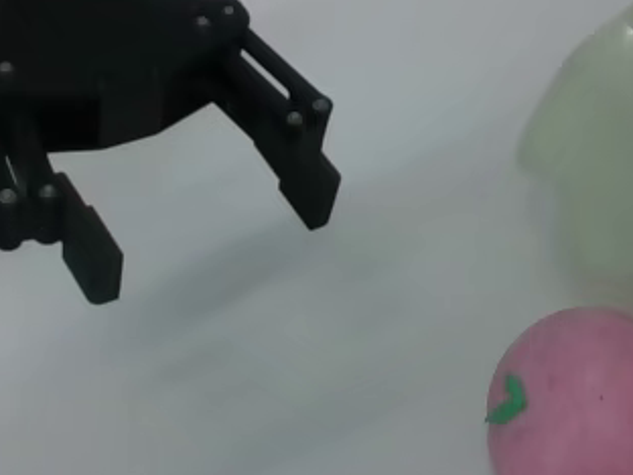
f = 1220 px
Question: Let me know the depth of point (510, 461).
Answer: 35.5cm.

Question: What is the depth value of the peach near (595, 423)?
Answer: 33.5cm.

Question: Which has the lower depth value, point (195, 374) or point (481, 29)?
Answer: Point (195, 374).

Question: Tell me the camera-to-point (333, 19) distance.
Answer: 72.0cm.

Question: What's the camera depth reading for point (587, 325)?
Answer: 35.5cm.

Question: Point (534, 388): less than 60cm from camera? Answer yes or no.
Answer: Yes.

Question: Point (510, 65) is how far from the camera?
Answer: 61.2cm.

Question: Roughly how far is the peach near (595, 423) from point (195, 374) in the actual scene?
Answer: 20.0cm.

